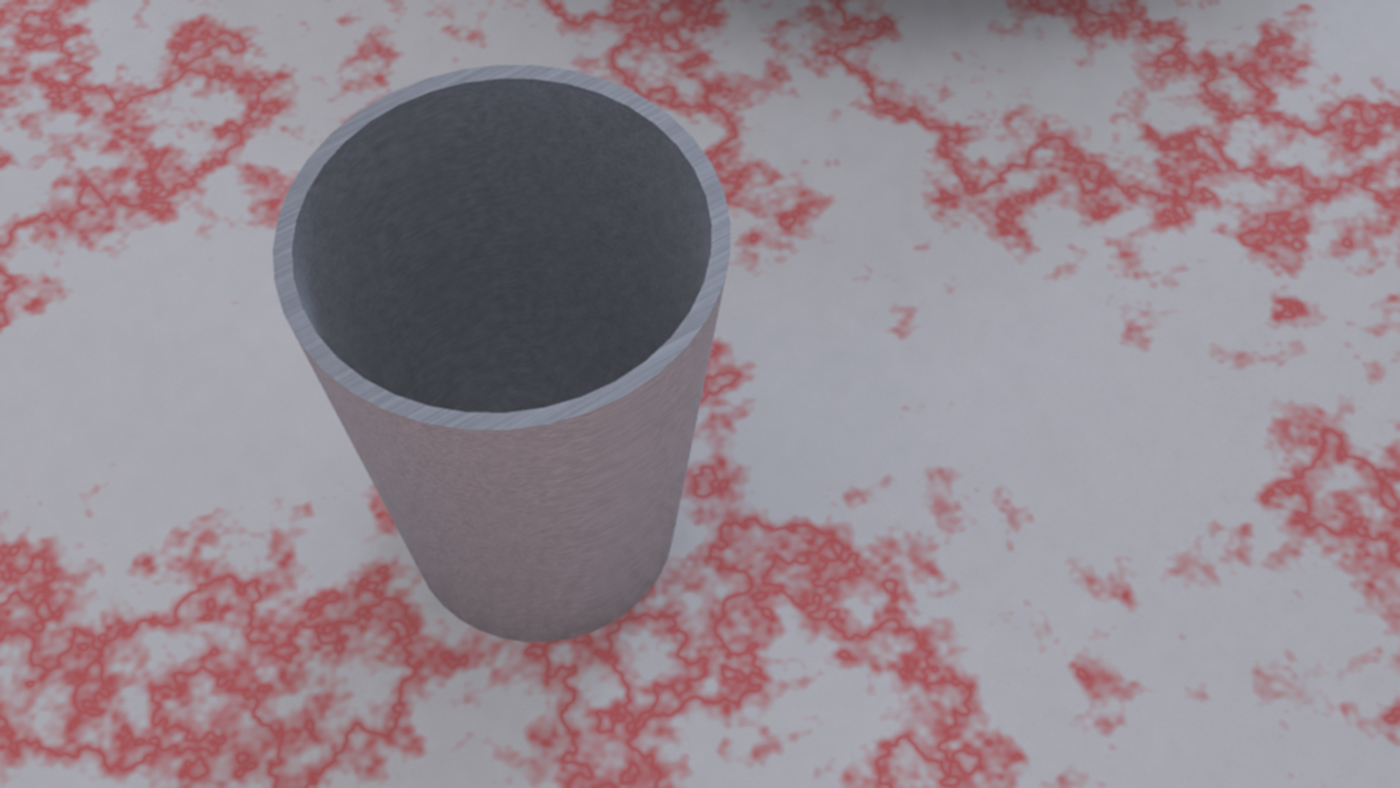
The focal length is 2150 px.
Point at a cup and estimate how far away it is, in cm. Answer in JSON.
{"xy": [514, 307], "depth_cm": 39.9}
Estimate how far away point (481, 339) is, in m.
0.40
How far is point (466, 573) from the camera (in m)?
0.38
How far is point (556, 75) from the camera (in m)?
0.36
